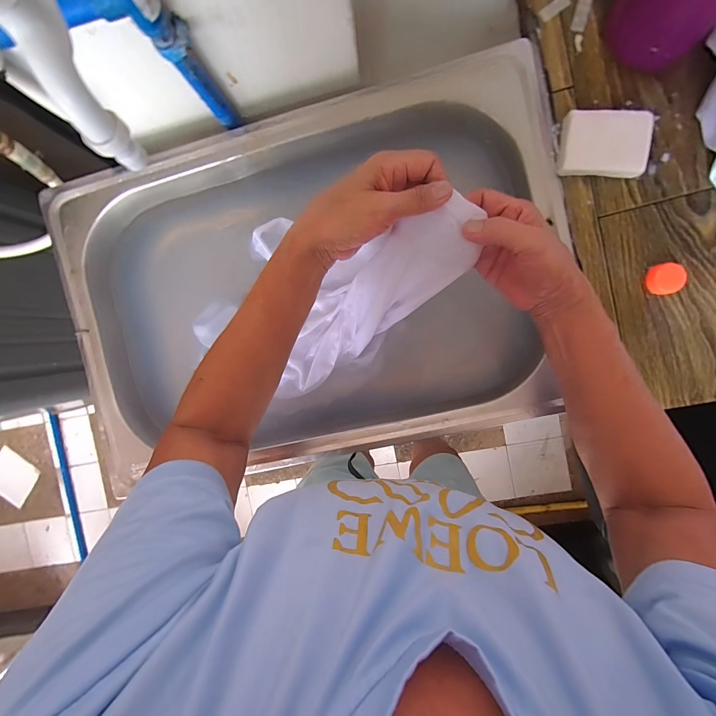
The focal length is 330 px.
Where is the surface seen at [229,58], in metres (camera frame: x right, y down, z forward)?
(-0.129, -0.300, 0.327)

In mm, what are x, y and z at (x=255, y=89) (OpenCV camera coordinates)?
(-115, -302, 367)

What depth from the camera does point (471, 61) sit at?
1.148ft

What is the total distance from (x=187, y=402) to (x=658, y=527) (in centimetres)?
39.6

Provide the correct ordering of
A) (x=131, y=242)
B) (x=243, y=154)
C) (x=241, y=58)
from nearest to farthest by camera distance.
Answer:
(x=241, y=58) → (x=243, y=154) → (x=131, y=242)

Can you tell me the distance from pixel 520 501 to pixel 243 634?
128.2 centimetres

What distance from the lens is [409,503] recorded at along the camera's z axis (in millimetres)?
252

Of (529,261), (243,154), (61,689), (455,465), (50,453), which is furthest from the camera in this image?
(50,453)

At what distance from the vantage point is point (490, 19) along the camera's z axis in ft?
1.410

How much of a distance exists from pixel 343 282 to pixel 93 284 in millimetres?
329

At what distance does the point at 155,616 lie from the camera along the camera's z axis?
0.501 ft

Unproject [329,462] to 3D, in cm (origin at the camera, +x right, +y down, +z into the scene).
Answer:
(-5.5, 20.3, 63.4)

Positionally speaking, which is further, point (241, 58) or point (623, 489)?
point (241, 58)

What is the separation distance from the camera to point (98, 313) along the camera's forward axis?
0.427 m

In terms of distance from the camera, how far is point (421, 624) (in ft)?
0.534

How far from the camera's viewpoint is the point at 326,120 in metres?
0.376

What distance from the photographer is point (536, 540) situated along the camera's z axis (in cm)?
24.1

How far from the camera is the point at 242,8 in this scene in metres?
0.283

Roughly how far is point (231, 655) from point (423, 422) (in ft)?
0.930

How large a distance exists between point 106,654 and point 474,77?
528 mm

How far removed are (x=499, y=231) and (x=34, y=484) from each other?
1.926 metres

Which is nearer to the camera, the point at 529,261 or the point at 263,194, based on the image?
the point at 529,261

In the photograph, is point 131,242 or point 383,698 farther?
point 131,242
